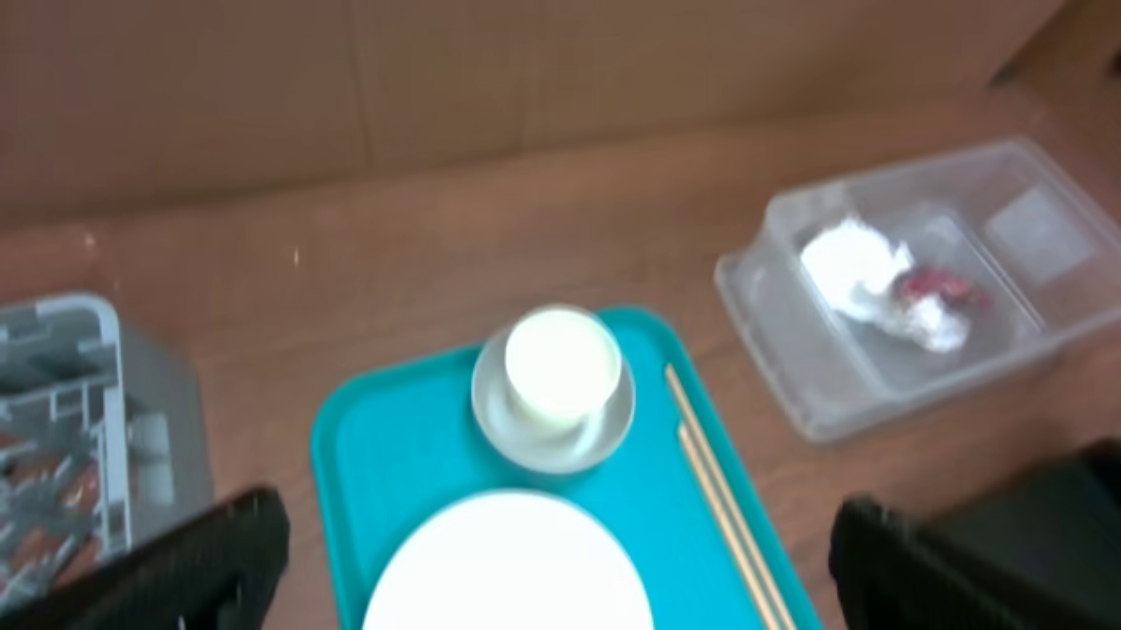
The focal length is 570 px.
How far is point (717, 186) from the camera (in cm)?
60.7
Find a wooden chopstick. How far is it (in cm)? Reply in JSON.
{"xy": [697, 452], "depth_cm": 45.7}
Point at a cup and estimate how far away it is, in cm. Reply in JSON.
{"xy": [563, 364], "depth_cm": 38.0}
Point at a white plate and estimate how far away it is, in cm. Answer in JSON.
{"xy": [512, 562], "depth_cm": 39.5}
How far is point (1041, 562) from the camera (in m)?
0.456
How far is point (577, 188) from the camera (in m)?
0.576
